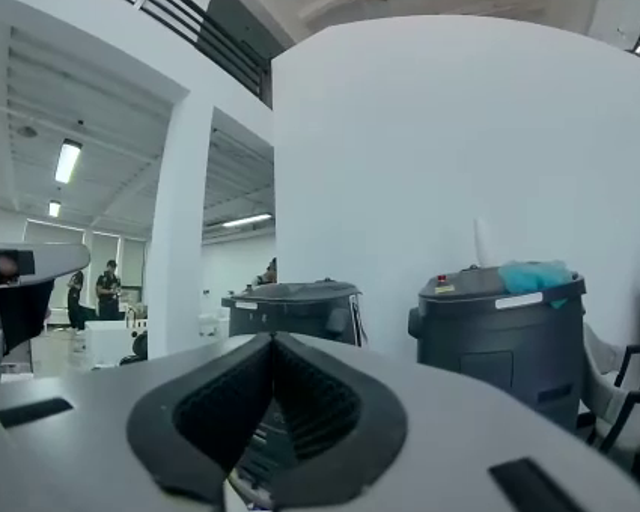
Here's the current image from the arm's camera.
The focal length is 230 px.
Pixel column 205, row 295 to pixel column 419, row 166, how far, in meters? Digits only.
5.78
Distance of pixel column 345, row 238 from the lens, in meters? Digits only.
1.61
At what distance from the camera does pixel column 146, row 151 appear, in meters? Digits only.
1.98
What is the distance between the camera and pixel column 205, row 295, in meters? Digits only.
5.56
Taking depth into account, what's the distance between pixel column 399, row 259 and pixel column 146, row 151, in meters? Digits only.
2.84
